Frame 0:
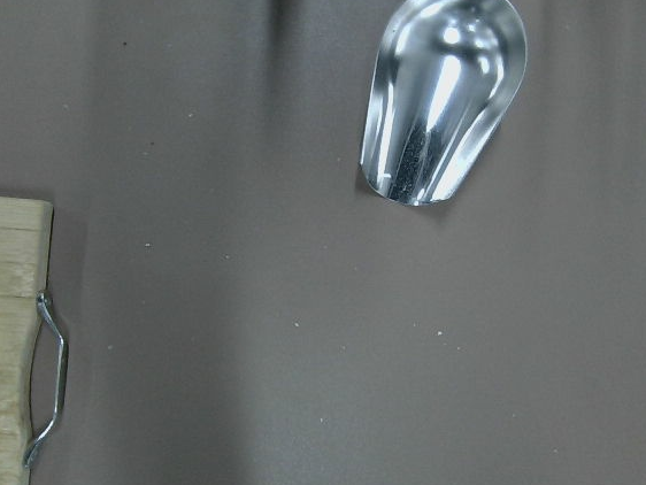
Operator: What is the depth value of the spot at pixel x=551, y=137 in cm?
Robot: 39.0 cm
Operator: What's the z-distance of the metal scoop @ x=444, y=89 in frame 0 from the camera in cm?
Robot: 35.7 cm
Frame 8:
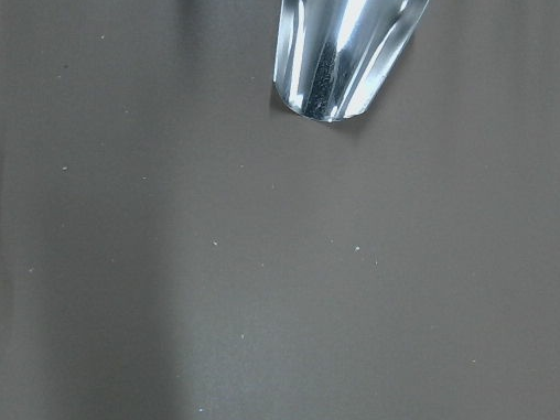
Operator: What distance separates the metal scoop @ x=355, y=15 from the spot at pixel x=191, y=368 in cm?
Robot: 27.0 cm
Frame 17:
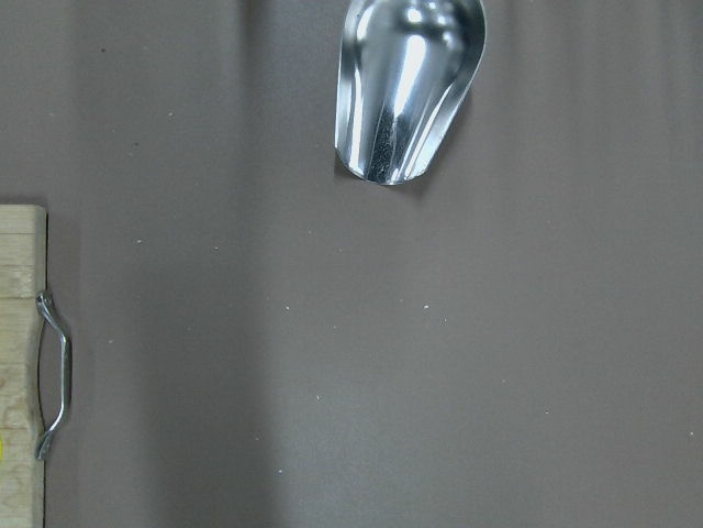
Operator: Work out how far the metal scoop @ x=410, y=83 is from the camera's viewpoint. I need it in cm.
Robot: 35.4 cm
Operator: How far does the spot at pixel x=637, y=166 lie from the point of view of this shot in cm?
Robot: 38.8 cm
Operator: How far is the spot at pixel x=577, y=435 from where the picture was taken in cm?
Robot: 38.1 cm
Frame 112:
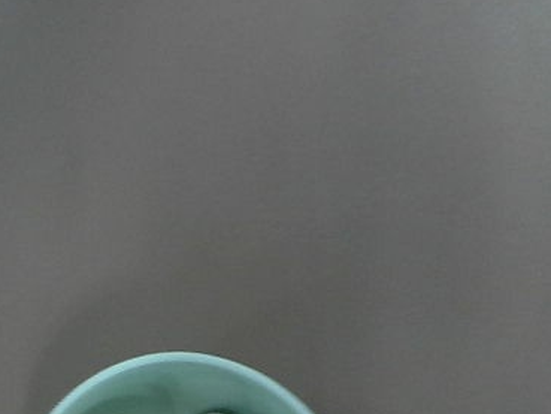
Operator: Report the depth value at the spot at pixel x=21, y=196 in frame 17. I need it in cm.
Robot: 36.7 cm
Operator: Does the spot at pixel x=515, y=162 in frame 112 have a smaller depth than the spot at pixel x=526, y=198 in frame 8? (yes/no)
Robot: Yes
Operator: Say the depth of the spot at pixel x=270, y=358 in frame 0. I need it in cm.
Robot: 37.4 cm
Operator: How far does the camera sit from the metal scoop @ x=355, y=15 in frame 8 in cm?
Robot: 34.0 cm
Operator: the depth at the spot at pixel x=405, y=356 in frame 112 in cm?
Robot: 30.2 cm
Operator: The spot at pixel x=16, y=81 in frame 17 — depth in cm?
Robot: 36.9 cm
